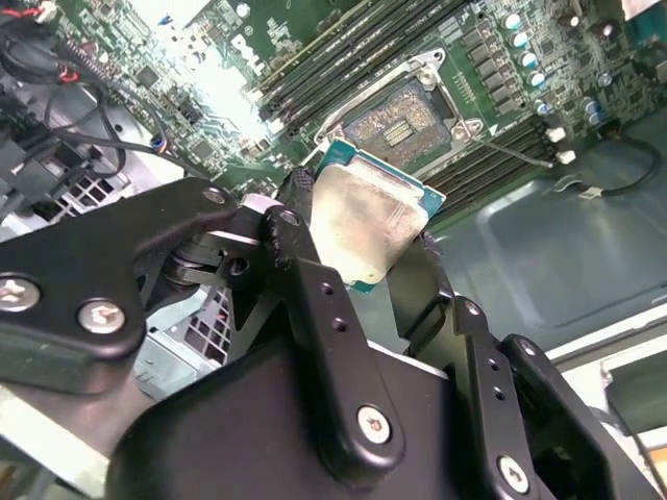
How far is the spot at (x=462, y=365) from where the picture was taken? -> about 9.3 cm
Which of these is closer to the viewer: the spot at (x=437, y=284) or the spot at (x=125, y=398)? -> the spot at (x=125, y=398)
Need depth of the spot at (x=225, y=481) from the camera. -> about 5.2 cm
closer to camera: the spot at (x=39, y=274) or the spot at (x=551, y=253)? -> the spot at (x=39, y=274)
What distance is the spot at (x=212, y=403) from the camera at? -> about 6.0 cm
